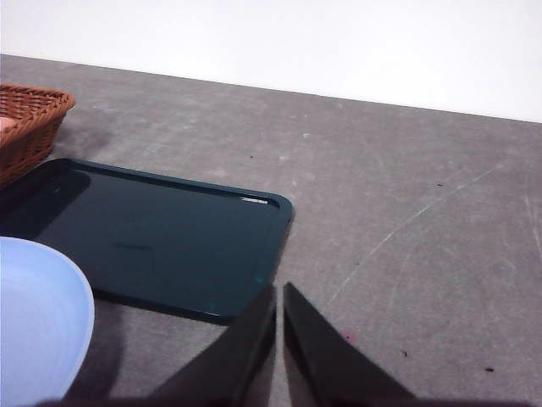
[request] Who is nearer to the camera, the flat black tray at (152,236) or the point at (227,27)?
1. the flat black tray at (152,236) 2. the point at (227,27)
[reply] 1.
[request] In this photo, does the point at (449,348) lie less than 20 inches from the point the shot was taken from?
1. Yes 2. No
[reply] 1.
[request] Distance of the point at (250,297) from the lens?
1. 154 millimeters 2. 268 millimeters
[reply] 2.
